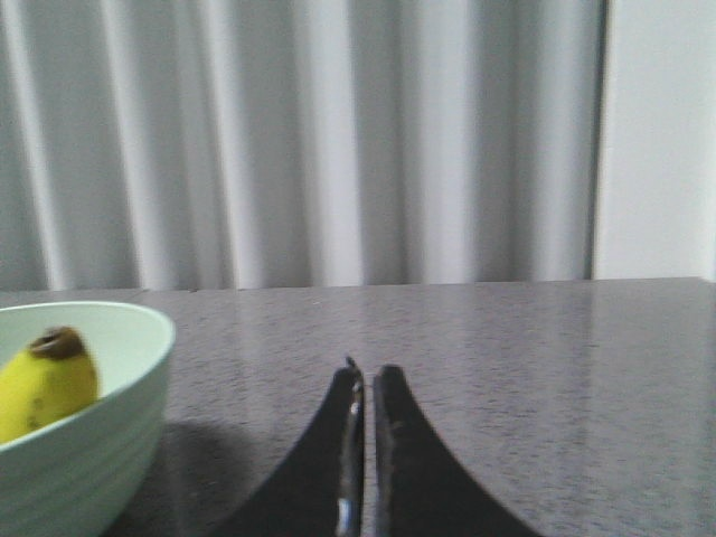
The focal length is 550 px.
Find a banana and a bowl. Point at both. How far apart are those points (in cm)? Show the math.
Banana: at (48, 380), depth: about 19.4 cm
Bowl: at (71, 474), depth: about 20.0 cm
Difference across the image: about 3.6 cm
Depth difference = 20.0 - 19.4 = 0.6 cm
Total distance = sqrt(difference across the image^2 + depth difference^2) = sqrt(3.6^2 + 0.6^2) = 3.6 cm
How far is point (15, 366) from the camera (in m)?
0.197
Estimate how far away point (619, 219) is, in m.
0.627
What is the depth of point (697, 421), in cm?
34.2
